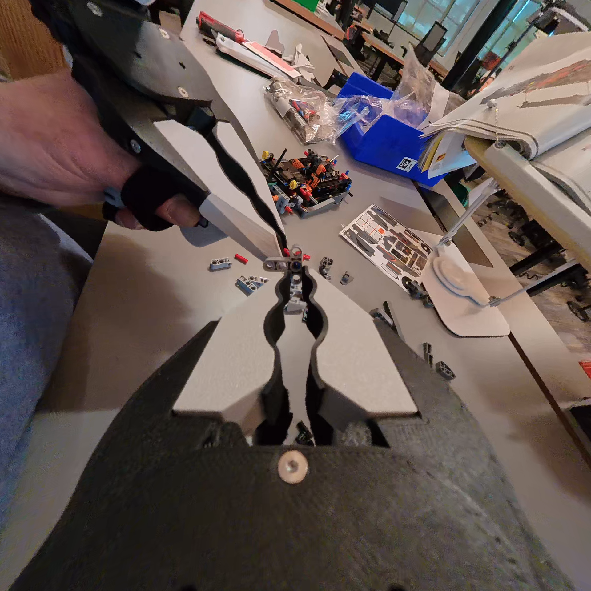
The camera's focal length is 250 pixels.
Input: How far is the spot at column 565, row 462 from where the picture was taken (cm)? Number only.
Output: 31.1
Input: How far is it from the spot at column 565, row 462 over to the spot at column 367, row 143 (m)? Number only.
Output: 0.613
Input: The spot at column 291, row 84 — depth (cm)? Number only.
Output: 58.1
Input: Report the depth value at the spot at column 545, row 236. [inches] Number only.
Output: 127.6
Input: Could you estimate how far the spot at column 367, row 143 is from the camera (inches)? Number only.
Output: 21.2
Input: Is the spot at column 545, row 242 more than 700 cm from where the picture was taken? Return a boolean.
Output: False
